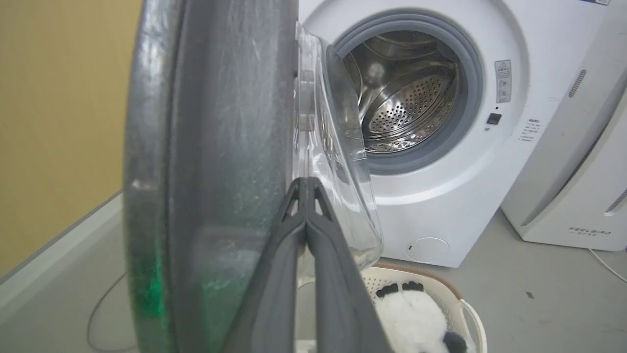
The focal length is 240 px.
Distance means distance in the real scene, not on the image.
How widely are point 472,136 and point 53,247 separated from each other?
1148mm

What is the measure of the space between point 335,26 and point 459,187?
0.442 meters

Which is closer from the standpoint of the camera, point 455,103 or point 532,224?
point 455,103

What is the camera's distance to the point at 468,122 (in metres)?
0.484

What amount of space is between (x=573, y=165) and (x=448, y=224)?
45.0 centimetres

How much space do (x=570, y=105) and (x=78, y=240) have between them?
1566 millimetres

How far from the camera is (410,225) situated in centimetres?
63.0

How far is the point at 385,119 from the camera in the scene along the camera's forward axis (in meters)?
0.853

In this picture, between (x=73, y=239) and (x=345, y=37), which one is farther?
(x=73, y=239)

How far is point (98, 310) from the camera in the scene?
57.5cm

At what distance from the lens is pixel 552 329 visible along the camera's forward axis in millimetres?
575

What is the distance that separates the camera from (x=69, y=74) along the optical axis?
0.635 m

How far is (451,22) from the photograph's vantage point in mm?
398

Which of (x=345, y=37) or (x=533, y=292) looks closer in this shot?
(x=345, y=37)

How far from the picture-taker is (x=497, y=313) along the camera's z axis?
0.612 meters

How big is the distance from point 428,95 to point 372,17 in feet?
1.495

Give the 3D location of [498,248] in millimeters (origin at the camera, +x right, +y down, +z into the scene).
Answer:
(650, 273, 797)

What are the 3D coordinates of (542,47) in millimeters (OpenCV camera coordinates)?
(395, -207, 378)

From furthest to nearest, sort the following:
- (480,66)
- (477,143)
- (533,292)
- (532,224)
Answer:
(532,224)
(533,292)
(477,143)
(480,66)

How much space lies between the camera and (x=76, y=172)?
2.316 feet

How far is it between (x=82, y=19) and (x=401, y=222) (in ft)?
3.427

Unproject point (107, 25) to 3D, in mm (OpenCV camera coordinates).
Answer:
(-620, -443, 702)

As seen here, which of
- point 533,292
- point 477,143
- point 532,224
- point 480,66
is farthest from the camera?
point 532,224
